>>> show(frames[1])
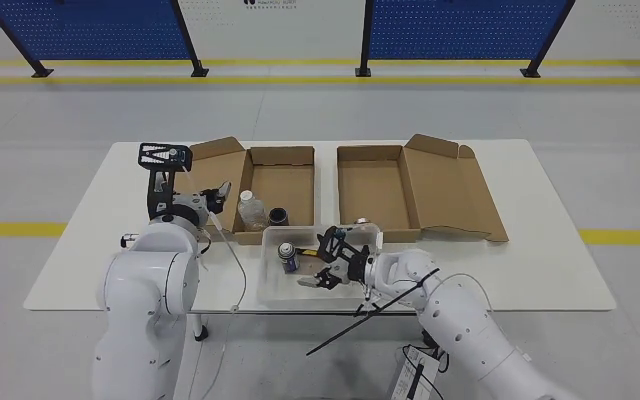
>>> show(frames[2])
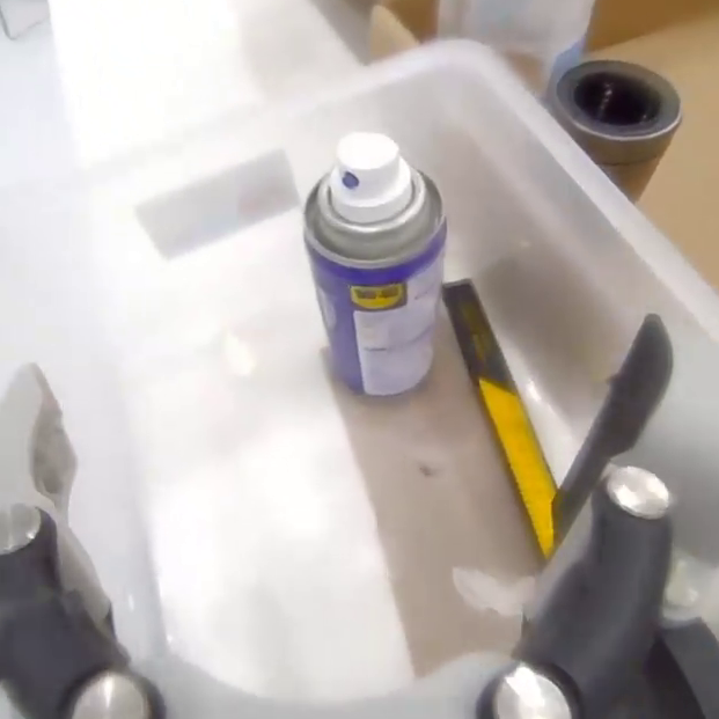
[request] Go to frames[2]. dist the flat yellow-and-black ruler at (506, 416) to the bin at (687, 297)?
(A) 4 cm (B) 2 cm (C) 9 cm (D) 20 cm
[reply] (C) 9 cm
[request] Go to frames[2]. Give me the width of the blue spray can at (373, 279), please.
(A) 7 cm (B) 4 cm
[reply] (B) 4 cm
